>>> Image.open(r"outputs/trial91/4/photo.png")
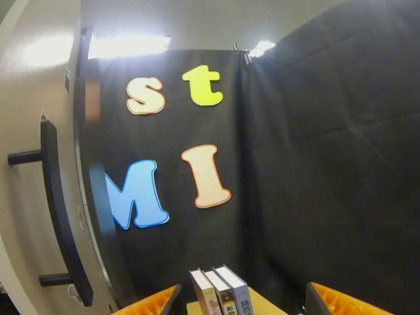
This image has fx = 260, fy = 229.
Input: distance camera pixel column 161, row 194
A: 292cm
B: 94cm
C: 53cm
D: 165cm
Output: B: 94cm
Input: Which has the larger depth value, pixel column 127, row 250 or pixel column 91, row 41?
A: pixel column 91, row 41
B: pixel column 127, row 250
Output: B: pixel column 127, row 250
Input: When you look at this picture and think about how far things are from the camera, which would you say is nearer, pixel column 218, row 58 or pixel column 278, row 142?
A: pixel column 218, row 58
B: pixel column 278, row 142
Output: B: pixel column 278, row 142
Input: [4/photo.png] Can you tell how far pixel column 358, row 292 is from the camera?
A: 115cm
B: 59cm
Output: B: 59cm
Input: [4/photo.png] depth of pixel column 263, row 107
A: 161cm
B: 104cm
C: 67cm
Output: B: 104cm
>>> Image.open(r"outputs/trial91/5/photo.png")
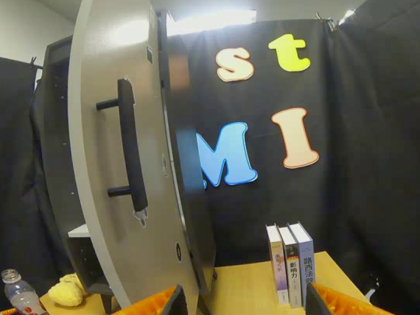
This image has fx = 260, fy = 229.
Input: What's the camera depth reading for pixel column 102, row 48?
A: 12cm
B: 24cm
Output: B: 24cm
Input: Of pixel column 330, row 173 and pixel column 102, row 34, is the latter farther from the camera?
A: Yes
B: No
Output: B: No
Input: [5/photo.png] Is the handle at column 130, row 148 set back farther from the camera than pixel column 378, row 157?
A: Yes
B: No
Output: B: No
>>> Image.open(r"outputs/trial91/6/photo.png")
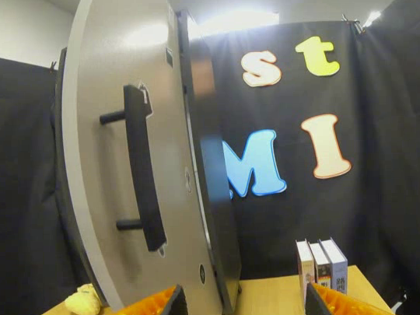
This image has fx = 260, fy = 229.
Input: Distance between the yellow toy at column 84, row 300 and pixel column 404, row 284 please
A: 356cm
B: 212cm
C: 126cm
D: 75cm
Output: C: 126cm
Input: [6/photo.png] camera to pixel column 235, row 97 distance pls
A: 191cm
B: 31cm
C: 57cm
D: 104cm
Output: D: 104cm
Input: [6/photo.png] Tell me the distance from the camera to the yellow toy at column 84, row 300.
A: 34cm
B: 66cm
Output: B: 66cm
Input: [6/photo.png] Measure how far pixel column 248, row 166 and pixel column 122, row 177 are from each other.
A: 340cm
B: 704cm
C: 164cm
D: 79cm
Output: D: 79cm
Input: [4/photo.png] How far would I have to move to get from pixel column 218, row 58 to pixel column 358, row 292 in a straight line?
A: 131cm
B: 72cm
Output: A: 131cm
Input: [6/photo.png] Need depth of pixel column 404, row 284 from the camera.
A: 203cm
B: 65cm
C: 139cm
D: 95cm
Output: B: 65cm
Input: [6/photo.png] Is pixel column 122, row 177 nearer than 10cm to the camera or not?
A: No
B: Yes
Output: A: No
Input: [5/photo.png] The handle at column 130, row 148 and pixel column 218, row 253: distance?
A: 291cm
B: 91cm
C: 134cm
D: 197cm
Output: B: 91cm
